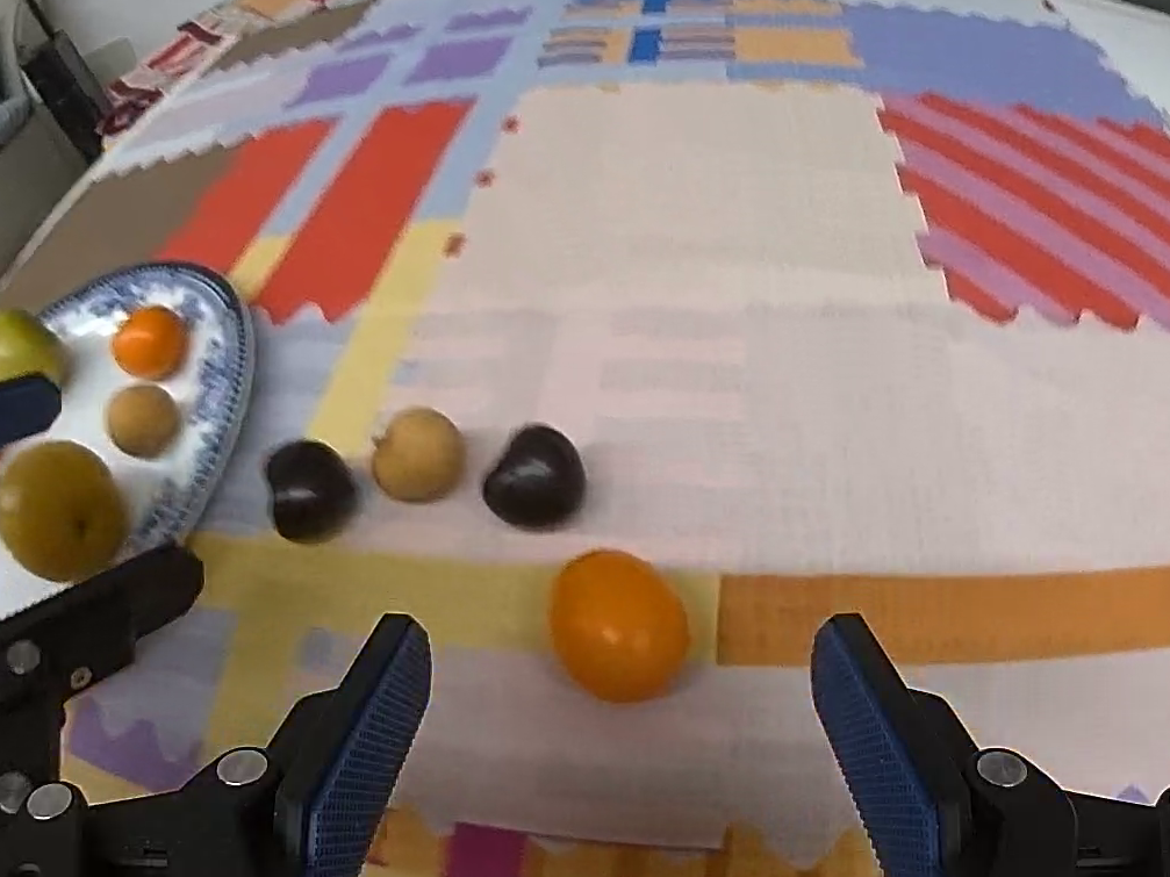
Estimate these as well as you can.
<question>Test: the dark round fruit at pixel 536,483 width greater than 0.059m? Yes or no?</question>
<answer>No</answer>
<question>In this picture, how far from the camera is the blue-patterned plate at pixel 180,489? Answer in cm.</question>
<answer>Somewhere near 20.6cm.</answer>
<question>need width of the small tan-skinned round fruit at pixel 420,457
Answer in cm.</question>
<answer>That'd be about 2.7cm.</answer>
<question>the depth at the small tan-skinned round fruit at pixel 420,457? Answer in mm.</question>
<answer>193mm or so.</answer>
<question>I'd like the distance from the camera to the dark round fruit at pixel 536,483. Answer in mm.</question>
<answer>About 185mm.</answer>
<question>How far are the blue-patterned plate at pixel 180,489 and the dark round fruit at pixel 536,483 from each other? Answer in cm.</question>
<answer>I get 12.7cm.</answer>
